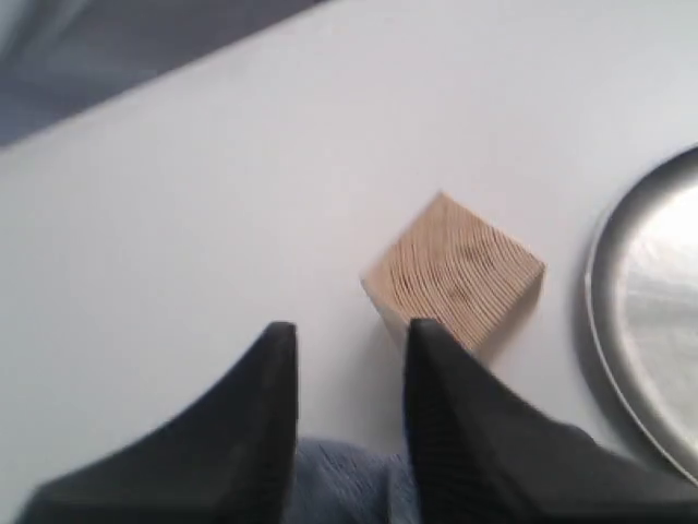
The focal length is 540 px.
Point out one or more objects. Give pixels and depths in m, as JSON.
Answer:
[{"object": "wooden cube", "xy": [458, 278], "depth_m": 0.320}]

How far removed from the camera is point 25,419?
1.525 ft

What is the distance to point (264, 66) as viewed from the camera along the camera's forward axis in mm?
563

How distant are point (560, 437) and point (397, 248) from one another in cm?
27.0

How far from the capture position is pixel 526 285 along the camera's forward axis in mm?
311

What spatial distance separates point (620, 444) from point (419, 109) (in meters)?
0.305

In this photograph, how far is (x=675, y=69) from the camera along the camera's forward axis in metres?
0.437

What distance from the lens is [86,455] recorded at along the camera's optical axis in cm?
43.6

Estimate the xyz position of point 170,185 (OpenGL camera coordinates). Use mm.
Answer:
(-173, 52, -529)

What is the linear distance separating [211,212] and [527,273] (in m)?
0.303

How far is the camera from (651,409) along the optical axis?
0.338 meters

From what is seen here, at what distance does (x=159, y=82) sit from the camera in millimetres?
593

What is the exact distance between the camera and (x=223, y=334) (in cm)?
44.7

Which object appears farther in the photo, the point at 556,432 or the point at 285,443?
the point at 285,443

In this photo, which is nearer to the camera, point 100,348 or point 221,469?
point 221,469

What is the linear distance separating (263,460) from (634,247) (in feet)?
1.204

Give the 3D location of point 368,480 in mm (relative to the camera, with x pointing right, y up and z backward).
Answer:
(12, -136, -303)

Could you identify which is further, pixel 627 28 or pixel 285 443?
pixel 627 28
